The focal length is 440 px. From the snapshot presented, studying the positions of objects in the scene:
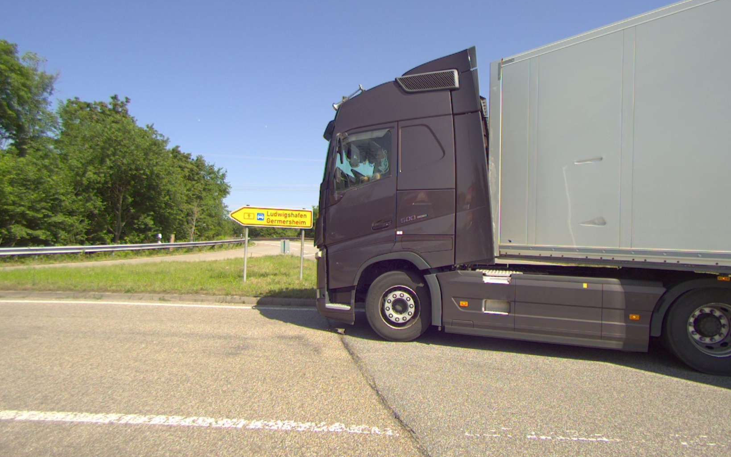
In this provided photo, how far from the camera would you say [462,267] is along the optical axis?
286 inches

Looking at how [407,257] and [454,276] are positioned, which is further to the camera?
[407,257]

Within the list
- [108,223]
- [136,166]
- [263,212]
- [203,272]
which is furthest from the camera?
[108,223]

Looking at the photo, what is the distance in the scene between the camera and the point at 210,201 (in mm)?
68963

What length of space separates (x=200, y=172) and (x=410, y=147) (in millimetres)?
79616

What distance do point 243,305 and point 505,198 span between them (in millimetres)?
5252

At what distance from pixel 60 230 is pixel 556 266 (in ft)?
92.5

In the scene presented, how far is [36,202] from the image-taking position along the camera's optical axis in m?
25.4

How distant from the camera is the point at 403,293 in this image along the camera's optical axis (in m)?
6.20

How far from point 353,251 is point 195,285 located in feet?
16.3

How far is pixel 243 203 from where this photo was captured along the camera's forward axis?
12.0m

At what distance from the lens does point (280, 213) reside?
12.3 m

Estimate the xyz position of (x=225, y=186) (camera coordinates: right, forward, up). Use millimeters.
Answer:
(-25195, 79035, 7246)

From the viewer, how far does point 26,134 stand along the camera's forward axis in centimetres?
4154

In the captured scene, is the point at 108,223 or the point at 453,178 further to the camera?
the point at 108,223

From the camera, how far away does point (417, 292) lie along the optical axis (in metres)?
6.19

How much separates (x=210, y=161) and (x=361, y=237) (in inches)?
3072

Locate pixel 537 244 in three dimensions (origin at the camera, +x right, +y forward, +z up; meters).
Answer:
(2.45, 6.21, -0.22)

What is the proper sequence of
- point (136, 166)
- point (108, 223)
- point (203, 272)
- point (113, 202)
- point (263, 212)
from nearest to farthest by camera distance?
point (263, 212) → point (203, 272) → point (136, 166) → point (113, 202) → point (108, 223)

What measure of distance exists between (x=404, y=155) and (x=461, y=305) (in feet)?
7.25

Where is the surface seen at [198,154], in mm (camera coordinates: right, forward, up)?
(-29583, 78136, 12563)

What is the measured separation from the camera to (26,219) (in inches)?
1014

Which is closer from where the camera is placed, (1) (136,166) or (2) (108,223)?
(1) (136,166)
